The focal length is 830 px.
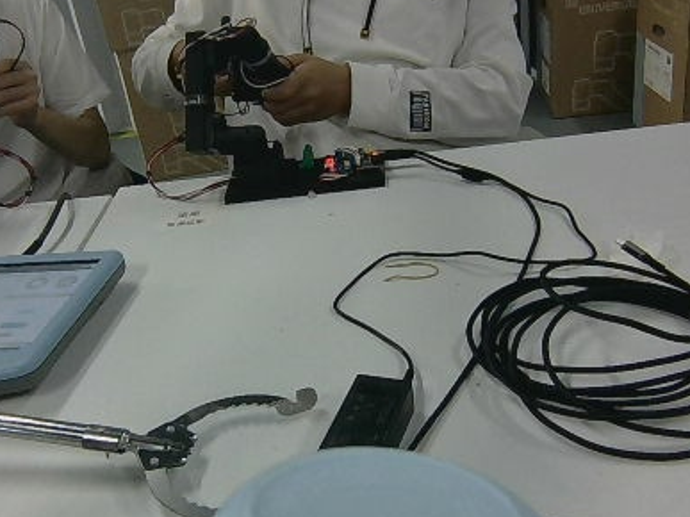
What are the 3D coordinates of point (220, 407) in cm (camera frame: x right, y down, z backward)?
(-10.0, 12.0, -66.0)

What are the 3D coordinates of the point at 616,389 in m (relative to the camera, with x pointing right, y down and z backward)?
(0.198, 0.096, -0.617)

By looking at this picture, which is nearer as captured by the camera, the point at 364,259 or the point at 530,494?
the point at 530,494

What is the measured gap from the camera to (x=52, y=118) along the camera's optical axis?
4.265 feet

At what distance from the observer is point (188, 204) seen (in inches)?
40.15

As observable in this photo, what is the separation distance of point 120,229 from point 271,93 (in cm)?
28.1

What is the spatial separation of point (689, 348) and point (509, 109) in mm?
669

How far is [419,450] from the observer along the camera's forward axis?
60.6cm

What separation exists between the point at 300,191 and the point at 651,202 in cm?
39.2

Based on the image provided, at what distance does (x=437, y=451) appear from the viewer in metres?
0.602

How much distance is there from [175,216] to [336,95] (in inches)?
12.39

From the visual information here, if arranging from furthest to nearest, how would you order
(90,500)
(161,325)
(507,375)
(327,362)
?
1. (161,325)
2. (327,362)
3. (507,375)
4. (90,500)

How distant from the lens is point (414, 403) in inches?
25.53

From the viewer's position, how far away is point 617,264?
0.729 metres

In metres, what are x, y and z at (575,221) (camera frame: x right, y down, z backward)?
(0.233, -0.037, -0.854)

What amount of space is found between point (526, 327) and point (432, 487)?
0.563 meters

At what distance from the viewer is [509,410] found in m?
0.631

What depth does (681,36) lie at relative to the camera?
235.3 centimetres

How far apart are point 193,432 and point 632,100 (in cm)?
256.2

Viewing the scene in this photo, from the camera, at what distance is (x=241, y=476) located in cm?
60.3

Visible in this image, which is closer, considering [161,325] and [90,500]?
[90,500]

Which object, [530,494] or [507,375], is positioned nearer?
[530,494]

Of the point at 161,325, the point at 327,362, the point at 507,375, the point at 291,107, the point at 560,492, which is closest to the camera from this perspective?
the point at 560,492
